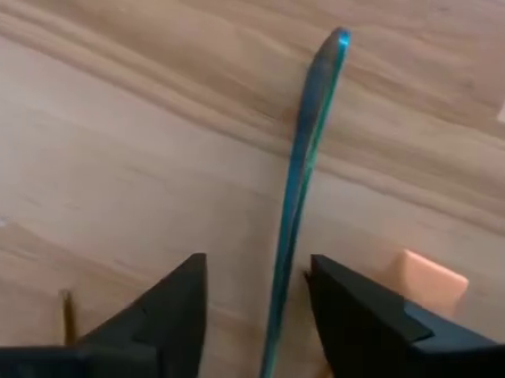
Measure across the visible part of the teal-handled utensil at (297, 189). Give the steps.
True size ≈ 9.9 cm
Opposite edges: (261, 356), (333, 31)
Size in the image = √((333 - 261)² + (356 - 31)²) = 333 px
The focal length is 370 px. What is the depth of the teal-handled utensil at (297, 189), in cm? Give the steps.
Distance = focal length × true size / size in the image = 370 × 9.9 / 333 = 11.0 cm
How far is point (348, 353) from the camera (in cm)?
7.9
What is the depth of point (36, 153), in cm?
11.2
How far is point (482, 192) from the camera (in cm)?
10.8
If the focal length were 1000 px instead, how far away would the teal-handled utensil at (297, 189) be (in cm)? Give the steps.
Distance = focal length × true size / size in the image = 1000 × 9.9 / 333 = 29.7 cm
